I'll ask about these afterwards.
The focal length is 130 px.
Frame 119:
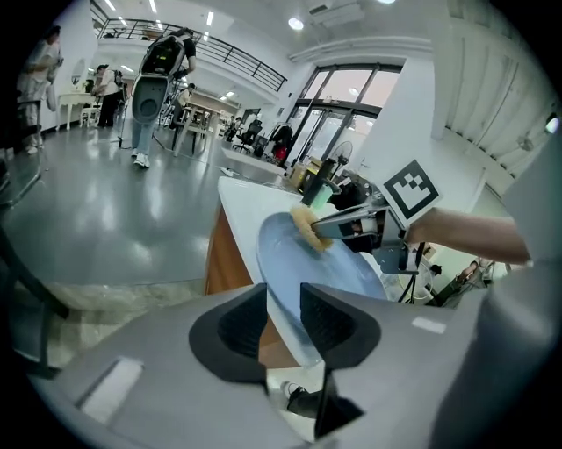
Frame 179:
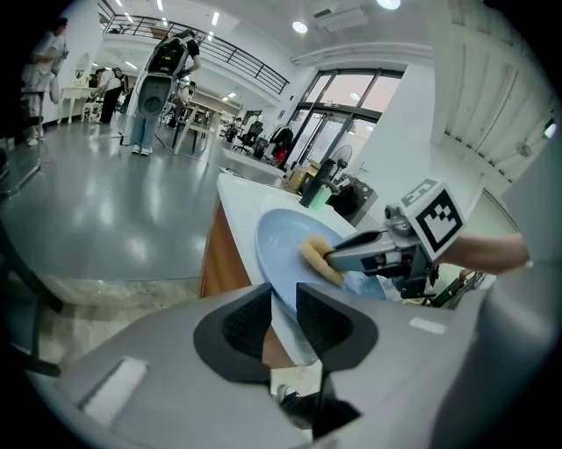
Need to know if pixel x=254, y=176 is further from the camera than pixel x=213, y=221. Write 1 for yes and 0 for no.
1

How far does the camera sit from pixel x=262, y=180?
2253 mm.

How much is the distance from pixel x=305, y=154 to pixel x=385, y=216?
4064 mm.

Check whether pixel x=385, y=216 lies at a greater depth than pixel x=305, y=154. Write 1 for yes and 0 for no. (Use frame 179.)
0

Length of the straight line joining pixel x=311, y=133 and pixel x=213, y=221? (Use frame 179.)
4252 mm.

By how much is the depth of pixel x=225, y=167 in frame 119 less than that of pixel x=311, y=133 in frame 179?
1743 mm.

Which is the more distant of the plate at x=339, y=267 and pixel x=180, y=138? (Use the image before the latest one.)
Pixel x=180, y=138.

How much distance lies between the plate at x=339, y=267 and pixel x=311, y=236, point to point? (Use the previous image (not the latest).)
80 mm.

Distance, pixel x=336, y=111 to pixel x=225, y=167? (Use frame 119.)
3350 mm.

